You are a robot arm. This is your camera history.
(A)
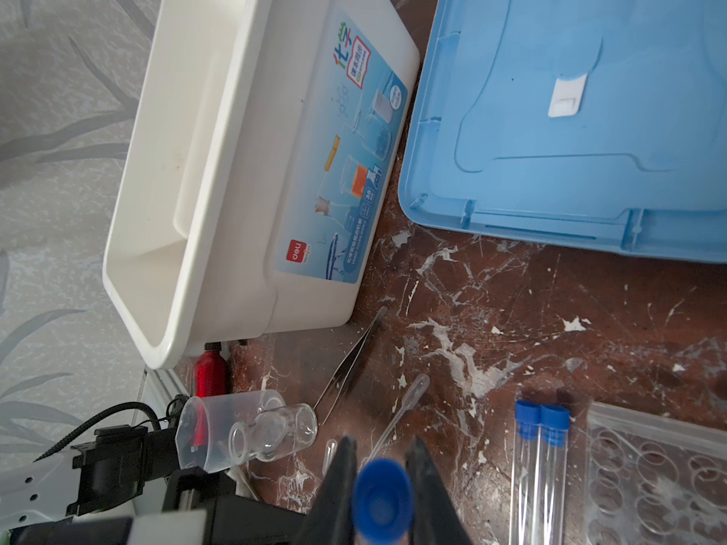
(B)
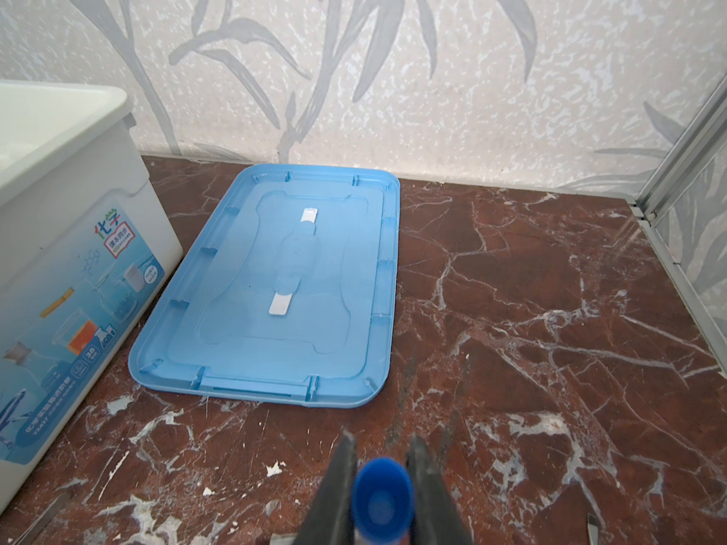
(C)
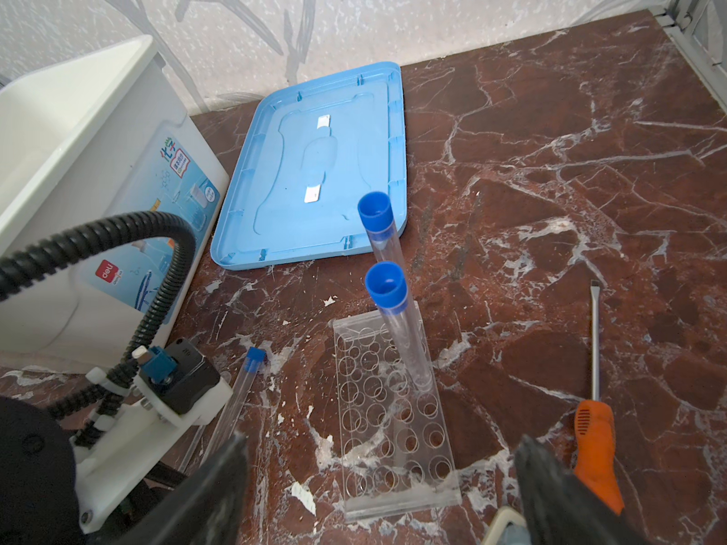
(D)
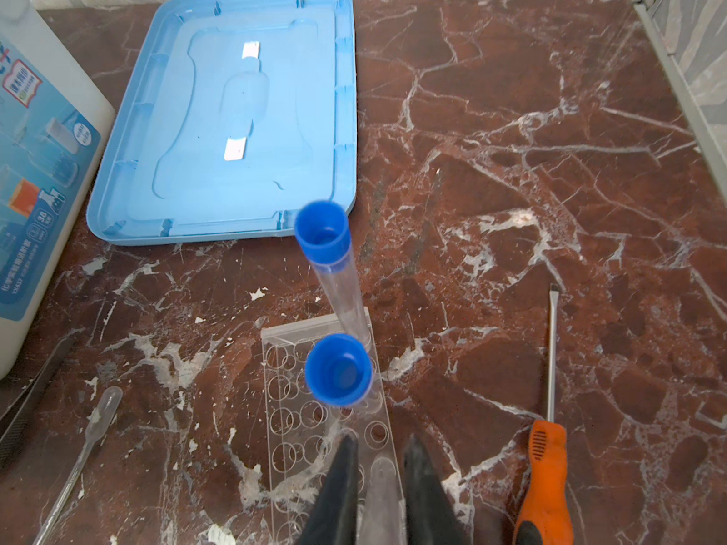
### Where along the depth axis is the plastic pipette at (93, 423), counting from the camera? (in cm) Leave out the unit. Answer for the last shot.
23.8

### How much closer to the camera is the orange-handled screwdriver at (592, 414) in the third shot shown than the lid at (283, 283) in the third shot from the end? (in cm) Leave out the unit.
16.2

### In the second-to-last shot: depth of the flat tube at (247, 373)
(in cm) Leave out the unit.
30.9

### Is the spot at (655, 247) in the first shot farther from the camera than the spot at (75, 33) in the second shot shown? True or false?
False

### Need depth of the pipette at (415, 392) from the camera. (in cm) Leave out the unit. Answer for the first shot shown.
26.2

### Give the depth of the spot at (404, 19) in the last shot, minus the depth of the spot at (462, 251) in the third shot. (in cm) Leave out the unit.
7.4

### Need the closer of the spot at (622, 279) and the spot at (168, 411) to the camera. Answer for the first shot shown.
spot at (622, 279)

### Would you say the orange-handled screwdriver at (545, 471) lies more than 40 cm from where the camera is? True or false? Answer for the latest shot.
False

